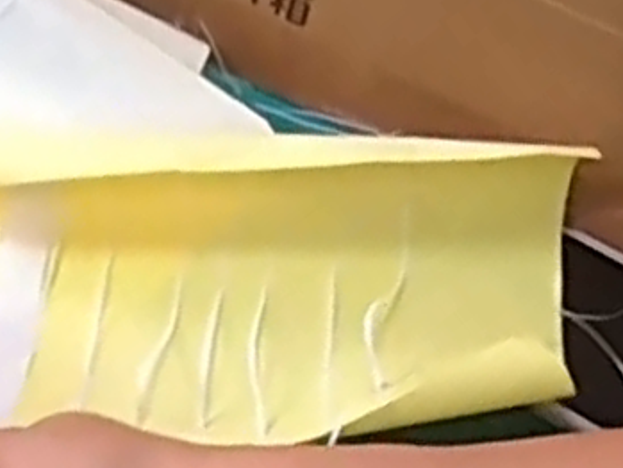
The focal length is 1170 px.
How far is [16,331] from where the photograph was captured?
0.451 m

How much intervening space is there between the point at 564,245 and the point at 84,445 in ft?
0.780

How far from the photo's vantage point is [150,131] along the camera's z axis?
478mm

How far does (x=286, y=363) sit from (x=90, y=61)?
15.6 centimetres

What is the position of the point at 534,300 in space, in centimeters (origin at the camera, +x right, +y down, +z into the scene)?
(9.0, 2.6, 48.3)

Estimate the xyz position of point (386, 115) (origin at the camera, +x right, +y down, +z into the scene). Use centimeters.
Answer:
(3.3, -5.3, 51.7)

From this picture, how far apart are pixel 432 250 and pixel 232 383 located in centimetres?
10.3

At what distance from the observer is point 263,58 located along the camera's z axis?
52.8 centimetres

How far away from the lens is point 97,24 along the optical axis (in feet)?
1.653

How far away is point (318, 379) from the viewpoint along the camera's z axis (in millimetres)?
452

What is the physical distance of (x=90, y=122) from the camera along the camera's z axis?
48.1 cm

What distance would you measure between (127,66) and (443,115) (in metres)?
0.137

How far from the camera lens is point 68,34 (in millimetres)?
499

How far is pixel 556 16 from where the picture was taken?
452 mm

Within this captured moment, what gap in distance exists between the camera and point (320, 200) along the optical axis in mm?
495

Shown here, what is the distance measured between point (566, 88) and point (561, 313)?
9.0 centimetres

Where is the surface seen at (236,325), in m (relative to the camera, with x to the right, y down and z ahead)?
(-0.030, 0.036, 0.463)
